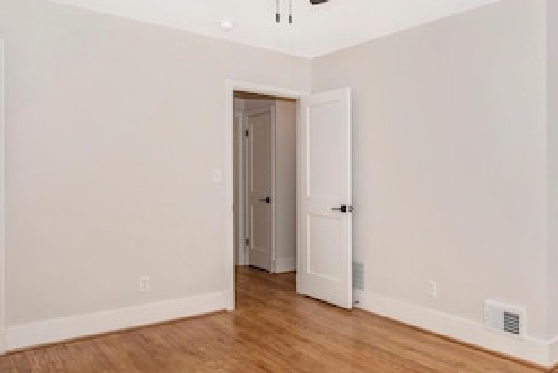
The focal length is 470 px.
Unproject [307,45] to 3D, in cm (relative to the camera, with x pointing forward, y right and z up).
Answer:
(475, 34, 141)

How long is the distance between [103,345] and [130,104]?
6.27 feet

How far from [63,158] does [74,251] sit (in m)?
0.72

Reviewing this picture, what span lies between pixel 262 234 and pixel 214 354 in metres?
3.34

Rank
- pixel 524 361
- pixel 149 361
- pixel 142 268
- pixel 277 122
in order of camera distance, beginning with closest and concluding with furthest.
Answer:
pixel 524 361
pixel 149 361
pixel 142 268
pixel 277 122

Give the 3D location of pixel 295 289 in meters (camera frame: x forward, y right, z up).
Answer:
(5.46, 0.24, -1.17)

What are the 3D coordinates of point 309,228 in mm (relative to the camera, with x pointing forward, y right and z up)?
(5046, 376, -443)

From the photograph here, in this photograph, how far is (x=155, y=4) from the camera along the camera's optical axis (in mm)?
3861

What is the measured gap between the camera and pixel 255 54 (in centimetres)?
484

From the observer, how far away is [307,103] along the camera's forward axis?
5.03 m

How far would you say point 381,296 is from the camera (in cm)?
427

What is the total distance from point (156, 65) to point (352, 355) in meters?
2.91

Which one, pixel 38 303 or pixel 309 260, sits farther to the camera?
pixel 309 260

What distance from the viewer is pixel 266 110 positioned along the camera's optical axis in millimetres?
6802

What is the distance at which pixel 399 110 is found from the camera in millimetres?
4088

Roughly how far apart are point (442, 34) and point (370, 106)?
999 mm

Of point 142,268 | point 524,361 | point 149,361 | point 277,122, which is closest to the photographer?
point 524,361

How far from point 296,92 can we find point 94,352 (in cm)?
297

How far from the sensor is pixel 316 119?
492cm

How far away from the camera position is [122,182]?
4.26m

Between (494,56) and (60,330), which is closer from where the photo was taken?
(494,56)

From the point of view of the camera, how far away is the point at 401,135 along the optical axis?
4075 millimetres

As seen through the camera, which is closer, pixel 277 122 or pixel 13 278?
pixel 13 278
